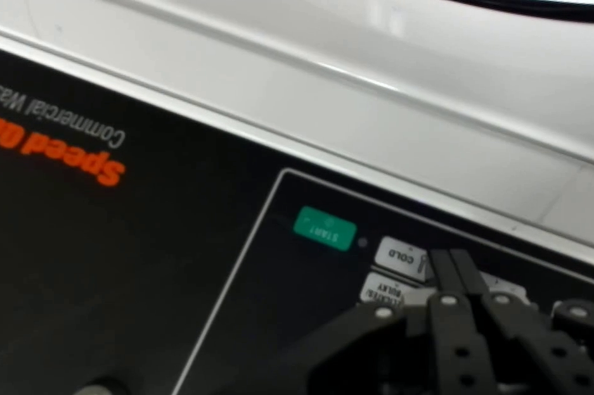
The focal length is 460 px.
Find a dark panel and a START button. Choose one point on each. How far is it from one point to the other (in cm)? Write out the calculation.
Dark panel: at (288, 272), depth ~ 17.9 cm
START button: at (325, 229), depth ~ 18.6 cm
Difference across the image ~ 2.1 cm
Depth difference = 18.6 - 17.9 = 0.7 cm
Distance = sqrt(difference across the image**2 + depth difference**2) = sqrt(2.1**2 + 0.7**2) = 2.2 cm
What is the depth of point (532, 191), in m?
0.195
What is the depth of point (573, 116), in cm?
21.6
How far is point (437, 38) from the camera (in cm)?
23.4
